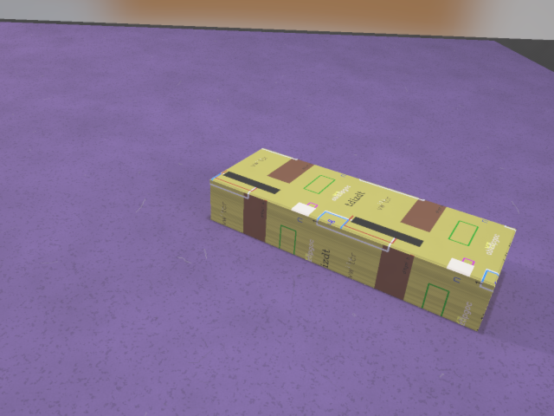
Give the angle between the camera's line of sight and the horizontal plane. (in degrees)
32
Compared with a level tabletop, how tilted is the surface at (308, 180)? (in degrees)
0
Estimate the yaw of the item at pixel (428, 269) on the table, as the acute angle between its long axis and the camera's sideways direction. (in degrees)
32
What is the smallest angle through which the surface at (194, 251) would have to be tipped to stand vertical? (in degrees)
90
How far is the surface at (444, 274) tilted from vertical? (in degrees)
0
